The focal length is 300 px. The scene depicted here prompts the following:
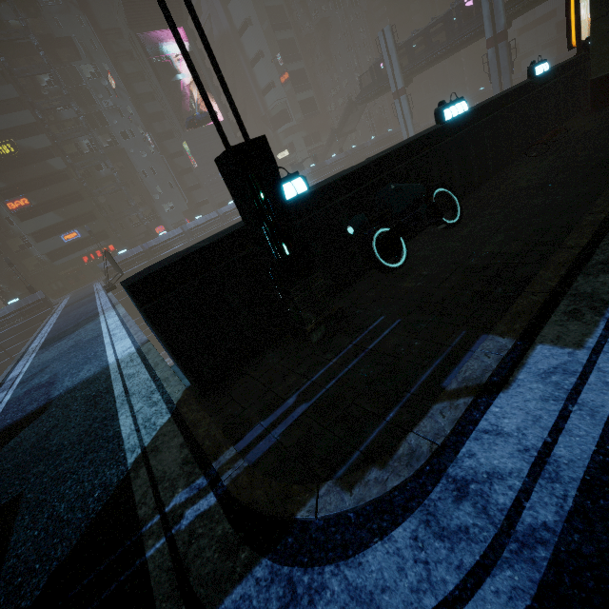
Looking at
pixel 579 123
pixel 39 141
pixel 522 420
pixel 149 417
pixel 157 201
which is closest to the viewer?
pixel 522 420

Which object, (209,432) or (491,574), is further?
(209,432)

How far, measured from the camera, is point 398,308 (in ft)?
15.6

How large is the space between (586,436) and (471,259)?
3.59m

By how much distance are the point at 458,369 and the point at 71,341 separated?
48.6ft

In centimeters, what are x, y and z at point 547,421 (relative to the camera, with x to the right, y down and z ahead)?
(192, 92, 241)

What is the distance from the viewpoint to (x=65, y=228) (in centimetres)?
4356

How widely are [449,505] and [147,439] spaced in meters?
3.99

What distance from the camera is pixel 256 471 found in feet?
10.2

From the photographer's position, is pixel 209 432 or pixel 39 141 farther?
pixel 39 141

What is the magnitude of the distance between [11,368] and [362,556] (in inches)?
649

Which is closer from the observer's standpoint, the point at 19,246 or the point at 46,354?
the point at 46,354

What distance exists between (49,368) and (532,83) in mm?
18833

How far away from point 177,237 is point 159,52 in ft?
161

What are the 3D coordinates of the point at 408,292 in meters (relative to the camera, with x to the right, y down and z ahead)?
(1.74, -0.20, 5.09)

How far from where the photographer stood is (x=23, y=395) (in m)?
8.66

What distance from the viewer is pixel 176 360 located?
175 inches

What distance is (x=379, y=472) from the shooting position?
2.56 m

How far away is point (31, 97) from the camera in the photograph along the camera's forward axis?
4206 cm

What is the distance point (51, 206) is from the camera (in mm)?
42469

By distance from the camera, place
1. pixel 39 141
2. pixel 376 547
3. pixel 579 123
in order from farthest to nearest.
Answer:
pixel 39 141
pixel 579 123
pixel 376 547

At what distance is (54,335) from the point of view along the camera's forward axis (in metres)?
15.8

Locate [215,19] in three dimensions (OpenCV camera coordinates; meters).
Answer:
(-20.73, -66.39, 70.94)
